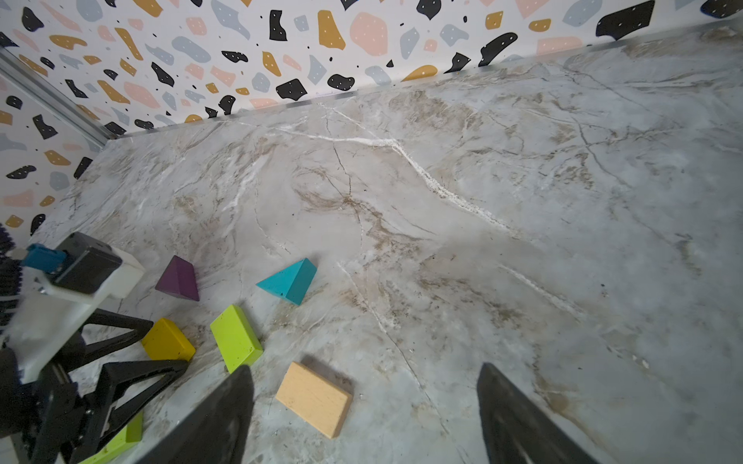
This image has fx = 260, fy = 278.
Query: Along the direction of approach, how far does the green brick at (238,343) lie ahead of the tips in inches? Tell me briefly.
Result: 4.5 in or so.
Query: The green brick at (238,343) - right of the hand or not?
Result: no
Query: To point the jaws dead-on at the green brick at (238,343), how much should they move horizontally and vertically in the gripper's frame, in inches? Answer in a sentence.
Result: The gripper should go 4.9 in left and 4.5 in down.
